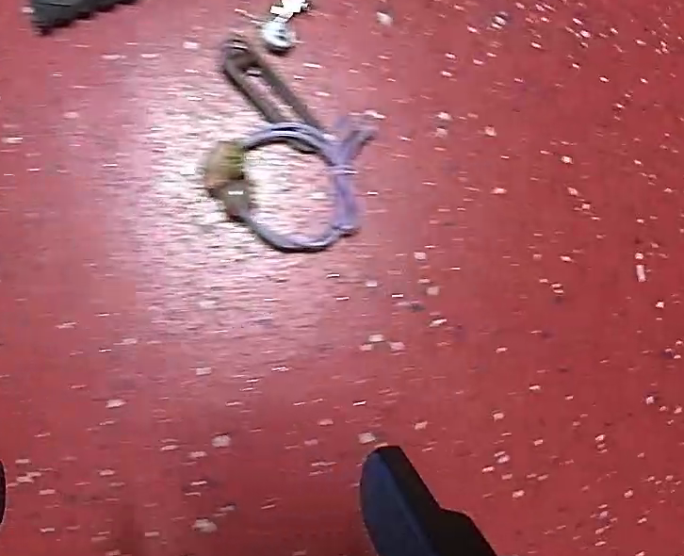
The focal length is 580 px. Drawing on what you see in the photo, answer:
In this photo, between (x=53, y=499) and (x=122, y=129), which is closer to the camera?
(x=53, y=499)

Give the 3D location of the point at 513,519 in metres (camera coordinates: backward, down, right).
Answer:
(-0.217, 0.095, 0.075)

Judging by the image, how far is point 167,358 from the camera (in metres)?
0.210

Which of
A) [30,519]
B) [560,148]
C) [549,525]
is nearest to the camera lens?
[30,519]

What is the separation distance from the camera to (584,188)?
0.790 ft

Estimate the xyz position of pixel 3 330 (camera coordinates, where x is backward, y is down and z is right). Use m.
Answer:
(-0.203, 0.021, -0.134)

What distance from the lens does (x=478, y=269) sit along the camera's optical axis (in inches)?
9.02

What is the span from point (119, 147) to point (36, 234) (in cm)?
4.9

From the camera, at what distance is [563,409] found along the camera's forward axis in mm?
226

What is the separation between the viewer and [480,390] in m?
0.222

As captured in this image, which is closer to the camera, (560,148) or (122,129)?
(122,129)

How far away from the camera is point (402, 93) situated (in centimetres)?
23.6

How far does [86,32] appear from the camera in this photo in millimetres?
225

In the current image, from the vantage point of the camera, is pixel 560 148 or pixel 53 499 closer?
pixel 53 499

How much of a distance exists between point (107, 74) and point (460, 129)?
0.151 metres

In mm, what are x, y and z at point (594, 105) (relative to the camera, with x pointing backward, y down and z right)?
(-248, -80, 124)

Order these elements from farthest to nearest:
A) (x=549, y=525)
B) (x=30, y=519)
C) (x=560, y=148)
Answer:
1. (x=560, y=148)
2. (x=549, y=525)
3. (x=30, y=519)

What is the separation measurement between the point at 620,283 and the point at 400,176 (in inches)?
4.28

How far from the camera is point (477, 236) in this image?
23.1cm

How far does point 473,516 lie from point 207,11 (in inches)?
9.37

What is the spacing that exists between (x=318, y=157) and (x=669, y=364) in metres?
0.182

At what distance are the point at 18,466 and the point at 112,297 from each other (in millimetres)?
80

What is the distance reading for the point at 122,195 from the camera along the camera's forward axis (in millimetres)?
216
